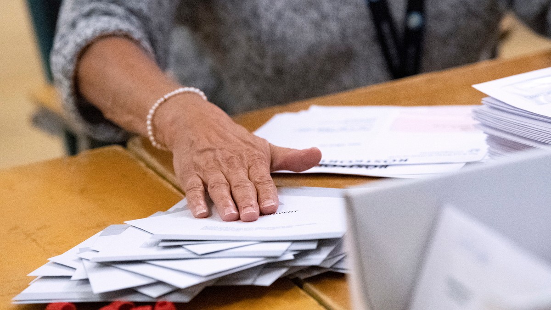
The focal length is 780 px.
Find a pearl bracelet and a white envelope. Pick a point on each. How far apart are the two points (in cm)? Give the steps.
Pearl bracelet: at (159, 103), depth ≈ 81.7 cm
White envelope: at (262, 228), depth ≈ 61.8 cm
Gap across the image ≈ 15.8 cm
Depth gap = 81.7 − 61.8 = 19.9 cm
Total distance = √(gap across the image² + depth gap²) = √(15.8² + 19.9²) = 25.4 cm
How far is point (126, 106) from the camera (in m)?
0.86
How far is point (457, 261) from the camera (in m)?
0.47
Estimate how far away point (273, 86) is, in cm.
115.0
